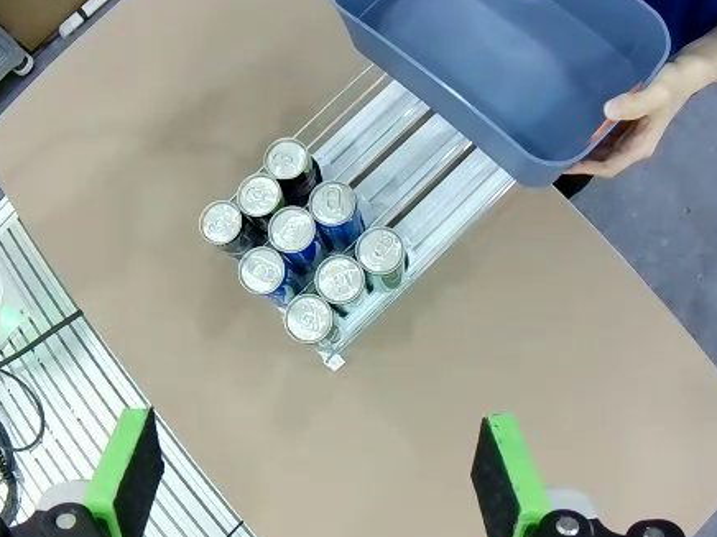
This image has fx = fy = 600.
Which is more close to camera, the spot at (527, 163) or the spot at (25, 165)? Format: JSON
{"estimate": "spot at (527, 163)"}
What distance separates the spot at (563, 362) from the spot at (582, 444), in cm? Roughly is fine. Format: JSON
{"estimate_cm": 11}
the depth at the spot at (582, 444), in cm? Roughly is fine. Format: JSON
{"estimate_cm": 70}
